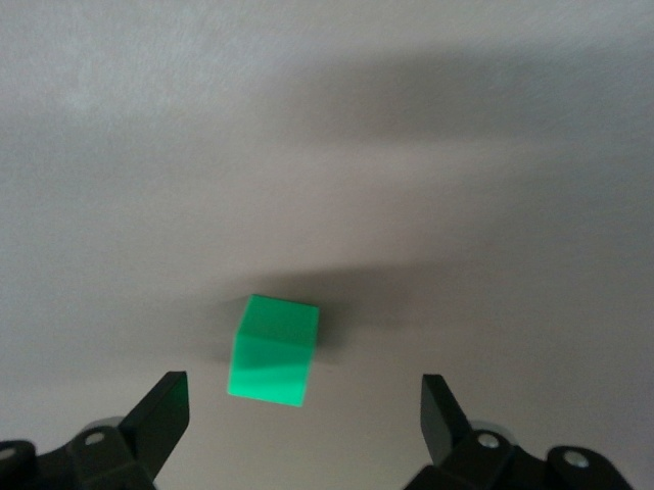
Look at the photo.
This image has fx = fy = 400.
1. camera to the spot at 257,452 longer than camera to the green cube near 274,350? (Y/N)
Y
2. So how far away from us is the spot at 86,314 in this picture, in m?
0.201 m
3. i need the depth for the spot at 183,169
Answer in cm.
17.0 cm
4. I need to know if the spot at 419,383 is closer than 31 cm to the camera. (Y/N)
Y
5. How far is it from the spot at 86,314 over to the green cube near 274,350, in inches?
4.2 in
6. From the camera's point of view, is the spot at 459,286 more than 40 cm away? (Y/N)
N
